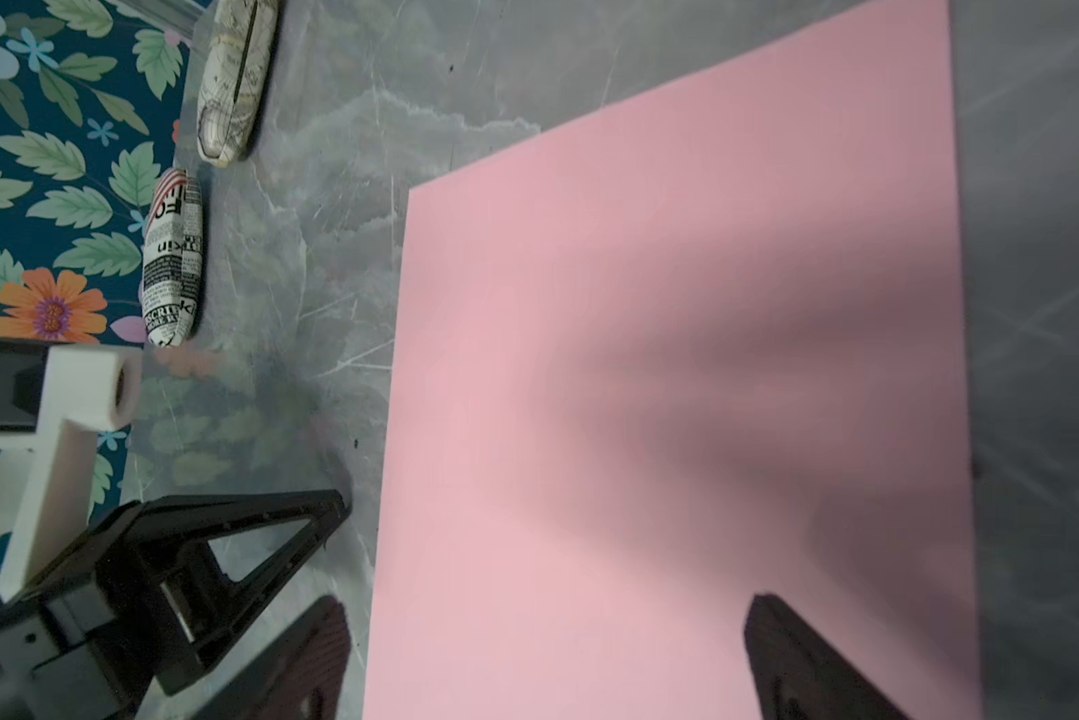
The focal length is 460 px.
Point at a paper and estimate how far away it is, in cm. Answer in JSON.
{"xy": [679, 418], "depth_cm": 13.7}
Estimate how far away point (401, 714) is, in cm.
19.4
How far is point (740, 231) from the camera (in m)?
0.133
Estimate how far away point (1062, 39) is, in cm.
9.7
